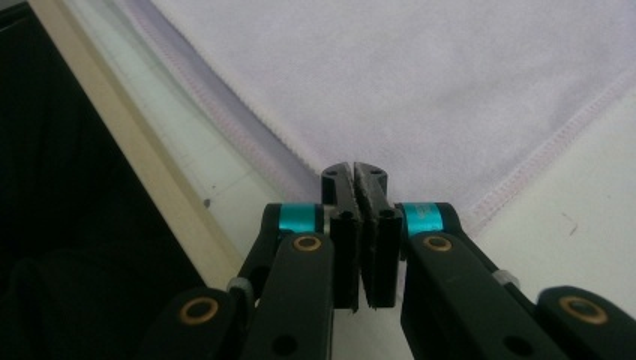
Query: Checking: how far is pixel (455, 111) from pixel (233, 71)? Report lengths in m.
Result: 0.104 m.
Query: Checking: how far is pixel (599, 128) from pixel (257, 180)? Report lengths in m.
Result: 0.146 m.
Query: Checking: how far is pixel (137, 128) from pixel (627, 149)? Report lengths in m.
Result: 0.207 m.
Query: camera to pixel (257, 180) distance pls
Report lengths in m.
Result: 0.128 m.
